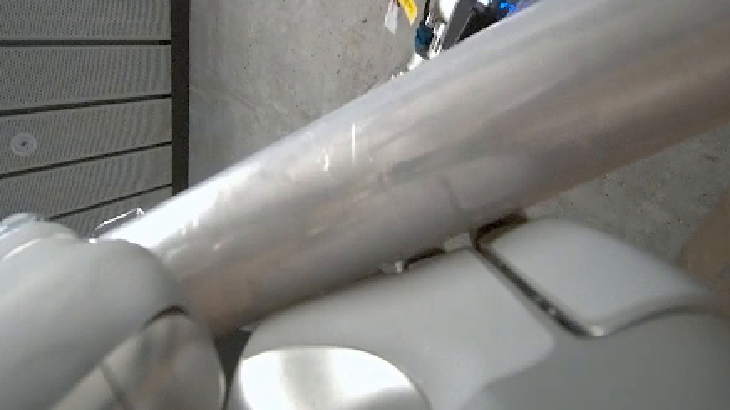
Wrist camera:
<question>What depth does the camera see the spot at pixel column 19, row 87 at?</question>
<answer>3.3 feet</answer>
<question>How far is the spot at pixel column 131, row 59 from me, looking through this camera?</question>
<answer>4.1 feet</answer>
<question>Tell me if the spot at pixel column 99, row 89 is nearer to the camera than 1.8 feet.</question>
<answer>no</answer>
<question>For my depth test, please say which of the spot at pixel column 136, row 128 and the spot at pixel column 47, row 144 is the farther object.</question>
<answer>the spot at pixel column 136, row 128</answer>
<question>In this image, which is closer: the spot at pixel column 154, row 159 or the spot at pixel column 273, row 37?</question>
<answer>the spot at pixel column 273, row 37</answer>
<question>What is the direct line distance between the spot at pixel column 19, row 87 and the spot at pixel column 47, row 144?</question>
<answer>0.7 feet</answer>
<question>Estimate, in the real 3D scene, the distance from the spot at pixel column 136, row 128 to the spot at pixel column 154, row 159.</question>
<answer>0.5 feet</answer>
